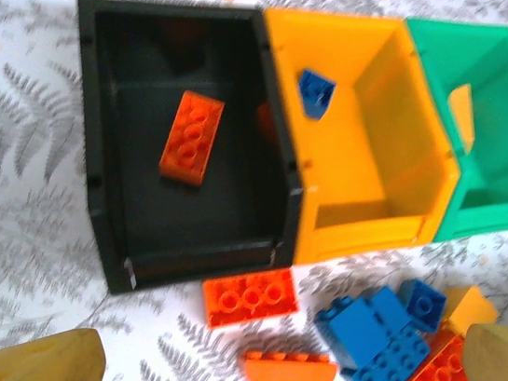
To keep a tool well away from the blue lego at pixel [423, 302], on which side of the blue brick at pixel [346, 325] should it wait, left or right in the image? Left.
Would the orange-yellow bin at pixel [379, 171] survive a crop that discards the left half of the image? Yes.
